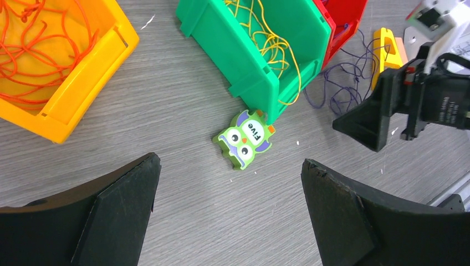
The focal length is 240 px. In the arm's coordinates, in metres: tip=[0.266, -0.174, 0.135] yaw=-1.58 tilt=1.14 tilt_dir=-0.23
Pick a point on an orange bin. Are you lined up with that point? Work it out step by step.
Orange bin: at (51, 119)
Going straight down, the gripper lands at: (181, 173)
Gap right in the picture ≈ -0.111 m
Gap up in the picture ≈ 0.034 m
Picture right, in the arm's axes = (cos(yaw), sin(yaw)) = (cos(-1.58), sin(-1.58)) = (-0.009, -1.000)
Picture up, in the arm's axes = (-sin(yaw), cos(yaw)) = (1.000, -0.009)
Move = gap right × picture right + gap up × picture up = -0.111 × (-0.009, -1.000) + 0.034 × (1.000, -0.009) = (0.035, 0.111) m
Goal = tip + move = (0.266, -0.174) + (0.035, 0.111) = (0.301, -0.063) m
Length of the move = √(0.035² + 0.111²) = 0.116 m
Lined up (within 0.02 m)? 0.116 ≥ 0.02, so no
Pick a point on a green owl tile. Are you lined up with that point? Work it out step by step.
Green owl tile: at (242, 141)
Going straight down, the gripper lands at: (181, 173)
Gap right in the picture ≈ 0.064 m
Gap up in the picture ≈ 0.037 m
Picture right, in the arm's axes = (cos(yaw), sin(yaw)) = (cos(-1.58), sin(-1.58)) = (-0.009, -1.000)
Picture up, in the arm's axes = (-sin(yaw), cos(yaw)) = (1.000, -0.009)
Move = gap right × picture right + gap up × picture up = 0.064 × (-0.009, -1.000) + 0.037 × (1.000, -0.009) = (0.036, -0.064) m
Goal = tip + move = (0.266, -0.174) + (0.036, -0.064) = (0.302, -0.238) m
Length of the move = √(0.036² + (-0.064)²) = 0.073 m
Lined up (within 0.02 m)? 0.073 ≥ 0.02, so no
